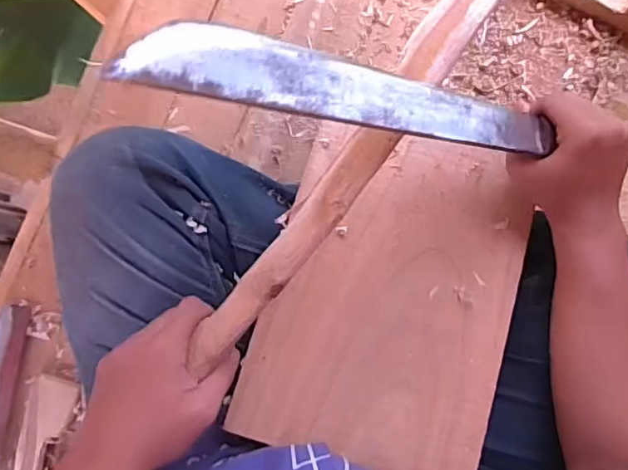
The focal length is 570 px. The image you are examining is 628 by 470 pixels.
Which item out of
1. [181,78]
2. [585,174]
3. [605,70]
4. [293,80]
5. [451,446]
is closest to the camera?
[181,78]

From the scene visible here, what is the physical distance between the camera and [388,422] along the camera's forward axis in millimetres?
456

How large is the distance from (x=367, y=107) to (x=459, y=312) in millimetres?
210

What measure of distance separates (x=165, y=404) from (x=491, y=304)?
0.27 metres

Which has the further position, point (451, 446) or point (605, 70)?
point (605, 70)

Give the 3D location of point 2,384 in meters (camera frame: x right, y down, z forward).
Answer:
(-0.367, 0.178, 0.701)

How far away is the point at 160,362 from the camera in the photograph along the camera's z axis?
1.321ft

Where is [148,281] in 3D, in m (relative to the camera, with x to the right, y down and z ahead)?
(-0.128, 0.037, 0.454)

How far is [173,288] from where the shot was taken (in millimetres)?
457

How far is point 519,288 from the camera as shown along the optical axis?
18.79 inches

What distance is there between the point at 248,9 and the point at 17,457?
597 mm

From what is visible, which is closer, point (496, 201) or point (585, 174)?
point (585, 174)

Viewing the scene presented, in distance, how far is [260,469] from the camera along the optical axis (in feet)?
1.35

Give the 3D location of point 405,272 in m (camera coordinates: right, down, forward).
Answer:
(0.079, 0.032, 0.478)

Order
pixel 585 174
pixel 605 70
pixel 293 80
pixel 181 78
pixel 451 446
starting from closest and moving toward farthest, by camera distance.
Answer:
pixel 181 78, pixel 293 80, pixel 585 174, pixel 451 446, pixel 605 70

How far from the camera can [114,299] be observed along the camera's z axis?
1.517ft

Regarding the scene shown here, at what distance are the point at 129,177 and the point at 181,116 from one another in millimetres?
258

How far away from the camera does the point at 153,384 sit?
39.8 centimetres

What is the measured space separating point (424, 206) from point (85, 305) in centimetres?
29.6

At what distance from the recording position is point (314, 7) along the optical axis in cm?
66.0

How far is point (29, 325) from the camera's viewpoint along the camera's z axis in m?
0.70

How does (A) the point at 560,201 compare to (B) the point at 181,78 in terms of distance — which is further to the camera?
(A) the point at 560,201

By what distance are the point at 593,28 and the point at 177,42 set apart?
53.5cm
